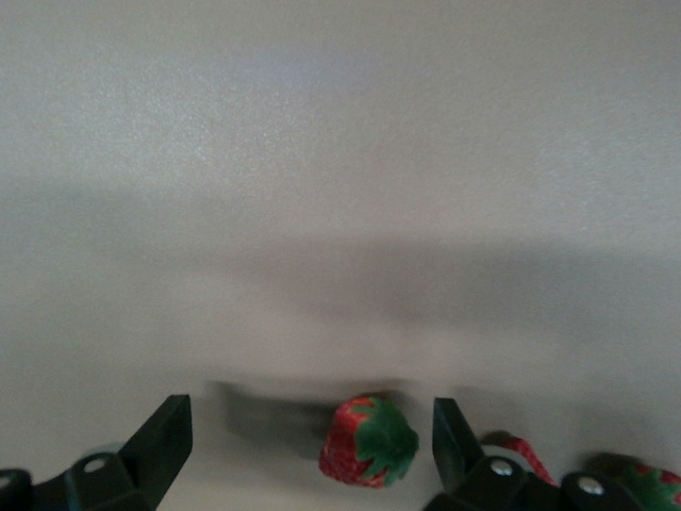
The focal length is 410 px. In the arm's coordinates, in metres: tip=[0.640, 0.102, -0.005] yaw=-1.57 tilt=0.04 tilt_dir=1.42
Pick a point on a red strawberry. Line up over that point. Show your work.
Red strawberry: pixel (369, 449)
Spot straight below the gripper: (316, 407)
Error right in the picture ~ 0.020 m
Error up in the picture ~ -0.004 m
Picture right, in the arm's axes = (cos(yaw), sin(yaw)) = (cos(-1.57), sin(-1.57)) = (0.001, -1.000)
Picture up, in the arm's axes = (-sin(yaw), cos(yaw)) = (1.000, 0.001)
Move = error right * picture right + error up * picture up = 0.020 * (0.001, -1.000) + (-0.004) * (1.000, 0.001) = (-0.004, -0.020) m
New position = tip + move = (0.640, 0.102) + (-0.004, -0.020) = (0.636, 0.082) m
Length of the move = sqrt((-0.004)**2 + (-0.020)**2) = 0.02040 m
Lined up before moving (within 0.02 m)? 0.02040 >= 0.02, so no
